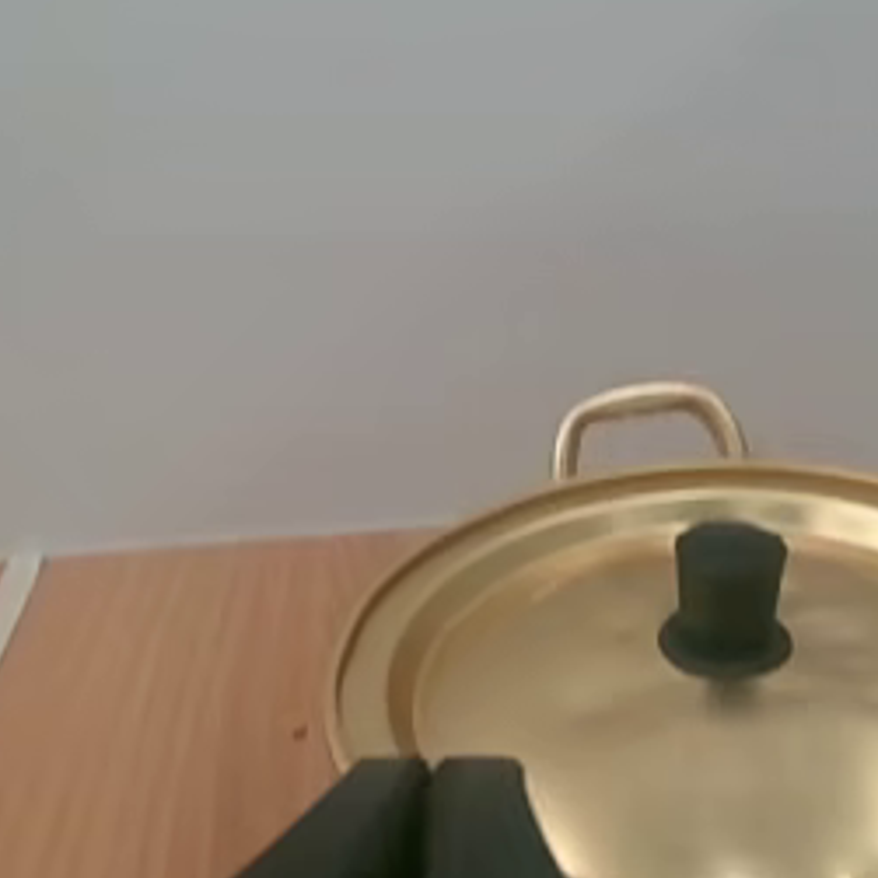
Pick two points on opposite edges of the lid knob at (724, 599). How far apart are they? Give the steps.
Actual size ~ 3.1 cm
Edges: (724, 522), (724, 676)
Size in pixels = 676 - 522 = 154 px
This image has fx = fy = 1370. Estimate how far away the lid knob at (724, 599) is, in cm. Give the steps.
Distance from the camera = focal length * actual size / size in pixels = 1370 * 3.1 / 154 = 27.6 cm
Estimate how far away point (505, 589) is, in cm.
31.8
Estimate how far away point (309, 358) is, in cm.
46.5
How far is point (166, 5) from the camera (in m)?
0.407
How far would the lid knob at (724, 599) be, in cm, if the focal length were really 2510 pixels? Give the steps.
Distance from the camera = focal length * actual size / size in pixels = 2510 * 3.1 / 154 = 50.5 cm
